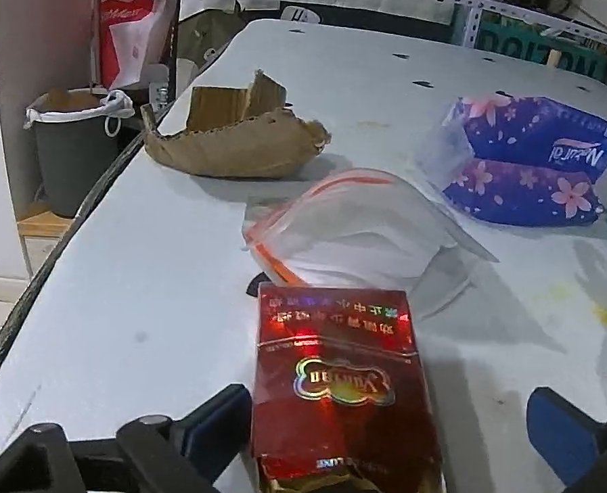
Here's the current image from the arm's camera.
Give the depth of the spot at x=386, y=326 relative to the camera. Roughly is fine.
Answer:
17 cm
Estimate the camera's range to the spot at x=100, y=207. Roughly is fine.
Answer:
27 cm
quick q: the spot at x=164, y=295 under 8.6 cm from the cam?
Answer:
no
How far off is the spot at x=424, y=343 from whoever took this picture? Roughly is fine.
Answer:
20 cm
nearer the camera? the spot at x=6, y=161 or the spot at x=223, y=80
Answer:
the spot at x=223, y=80
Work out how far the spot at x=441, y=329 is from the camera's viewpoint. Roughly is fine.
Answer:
21 cm
